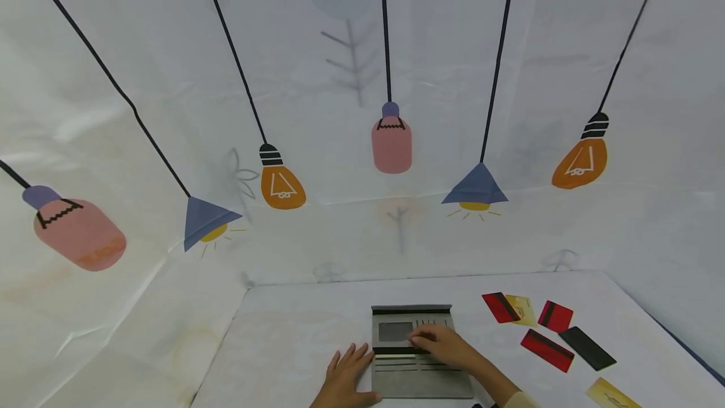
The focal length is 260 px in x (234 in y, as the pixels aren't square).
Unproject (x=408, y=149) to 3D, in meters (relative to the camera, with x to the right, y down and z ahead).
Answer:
(0.089, -0.120, 0.501)

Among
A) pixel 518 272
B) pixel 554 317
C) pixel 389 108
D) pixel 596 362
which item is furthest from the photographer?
pixel 518 272

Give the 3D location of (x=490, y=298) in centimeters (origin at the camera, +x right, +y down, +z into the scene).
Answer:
(32.4, 26.3, 65.9)

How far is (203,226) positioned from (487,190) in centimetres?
62.5

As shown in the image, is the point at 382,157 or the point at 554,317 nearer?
the point at 382,157

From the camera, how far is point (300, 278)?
752mm

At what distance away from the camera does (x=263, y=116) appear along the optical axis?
476 mm

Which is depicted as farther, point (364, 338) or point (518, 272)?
point (518, 272)

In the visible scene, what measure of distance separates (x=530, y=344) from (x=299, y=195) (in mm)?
612

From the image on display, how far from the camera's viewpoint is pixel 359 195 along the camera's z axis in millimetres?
573

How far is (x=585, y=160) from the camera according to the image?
52.1 centimetres

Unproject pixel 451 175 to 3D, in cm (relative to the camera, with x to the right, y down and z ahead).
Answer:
(18.4, -6.8, 53.9)

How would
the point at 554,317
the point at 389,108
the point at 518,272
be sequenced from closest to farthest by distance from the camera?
1. the point at 389,108
2. the point at 554,317
3. the point at 518,272

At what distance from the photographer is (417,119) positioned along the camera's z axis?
0.470 meters

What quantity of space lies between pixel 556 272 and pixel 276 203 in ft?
2.513

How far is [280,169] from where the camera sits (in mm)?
540

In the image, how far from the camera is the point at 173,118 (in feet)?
1.486

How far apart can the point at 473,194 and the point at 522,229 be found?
178 mm

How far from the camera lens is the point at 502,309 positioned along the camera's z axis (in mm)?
628

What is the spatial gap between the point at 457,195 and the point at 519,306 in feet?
1.143

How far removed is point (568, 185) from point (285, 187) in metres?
0.604

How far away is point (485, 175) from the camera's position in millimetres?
534

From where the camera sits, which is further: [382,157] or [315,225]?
[315,225]
